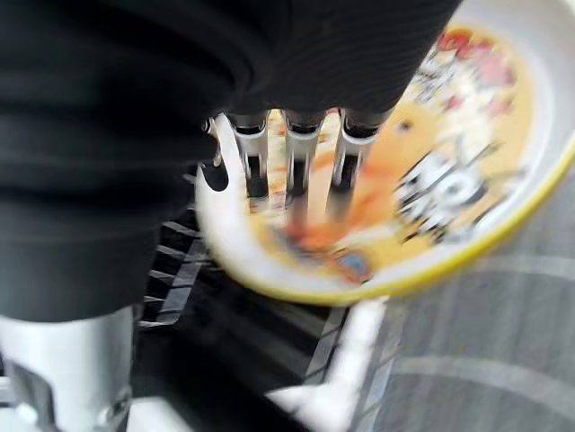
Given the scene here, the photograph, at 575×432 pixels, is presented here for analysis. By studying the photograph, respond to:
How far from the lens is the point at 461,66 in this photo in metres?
0.151

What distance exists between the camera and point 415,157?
149 millimetres

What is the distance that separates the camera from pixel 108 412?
0.230 ft

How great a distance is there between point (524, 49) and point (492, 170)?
6.6cm

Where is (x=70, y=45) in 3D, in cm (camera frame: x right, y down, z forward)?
(-2.4, -2.2, 3.3)

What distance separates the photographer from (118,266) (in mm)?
58

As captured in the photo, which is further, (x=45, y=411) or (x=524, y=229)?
(x=524, y=229)

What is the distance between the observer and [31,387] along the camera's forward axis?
0.061m

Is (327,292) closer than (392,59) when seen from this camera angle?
No

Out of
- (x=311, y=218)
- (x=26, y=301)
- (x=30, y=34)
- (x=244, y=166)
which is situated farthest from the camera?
(x=311, y=218)

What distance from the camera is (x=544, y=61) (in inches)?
5.30

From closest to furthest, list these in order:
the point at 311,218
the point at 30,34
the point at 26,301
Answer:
the point at 30,34
the point at 26,301
the point at 311,218

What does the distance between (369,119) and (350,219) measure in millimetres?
64

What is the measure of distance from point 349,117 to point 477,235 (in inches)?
3.20

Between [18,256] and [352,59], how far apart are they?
0.241 ft

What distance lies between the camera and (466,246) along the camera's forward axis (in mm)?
126

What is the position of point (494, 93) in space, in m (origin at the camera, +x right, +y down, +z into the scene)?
(0.112, -0.070, 0.144)

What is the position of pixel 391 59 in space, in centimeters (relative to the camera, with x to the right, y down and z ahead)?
(2.5, -3.7, 6.1)

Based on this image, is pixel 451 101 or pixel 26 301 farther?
pixel 451 101

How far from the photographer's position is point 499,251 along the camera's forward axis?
0.179 metres

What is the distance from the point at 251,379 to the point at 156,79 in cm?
17.8

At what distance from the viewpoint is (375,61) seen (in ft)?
0.202
